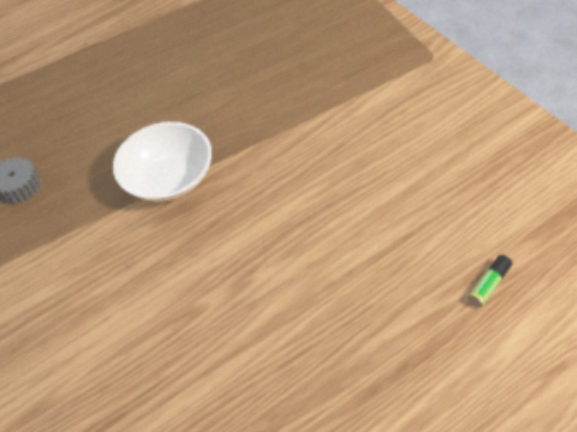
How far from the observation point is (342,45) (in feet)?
2.997

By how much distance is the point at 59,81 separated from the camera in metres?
0.927

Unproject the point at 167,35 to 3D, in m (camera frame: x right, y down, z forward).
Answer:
(-0.138, -0.208, 0.955)

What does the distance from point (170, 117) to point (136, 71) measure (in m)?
0.087

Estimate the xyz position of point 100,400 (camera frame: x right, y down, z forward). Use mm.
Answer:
(-153, 150, 691)

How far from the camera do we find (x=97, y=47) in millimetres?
955

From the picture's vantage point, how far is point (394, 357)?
0.686 m

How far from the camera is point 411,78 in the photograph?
2.866ft

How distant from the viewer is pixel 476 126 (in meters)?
0.824

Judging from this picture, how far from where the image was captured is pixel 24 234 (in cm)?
80.3

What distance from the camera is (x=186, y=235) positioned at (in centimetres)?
78.2

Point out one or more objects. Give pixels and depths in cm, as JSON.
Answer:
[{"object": "gear", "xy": [14, 180], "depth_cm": 81.8}, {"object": "battery", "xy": [490, 280], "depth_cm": 70.3}]
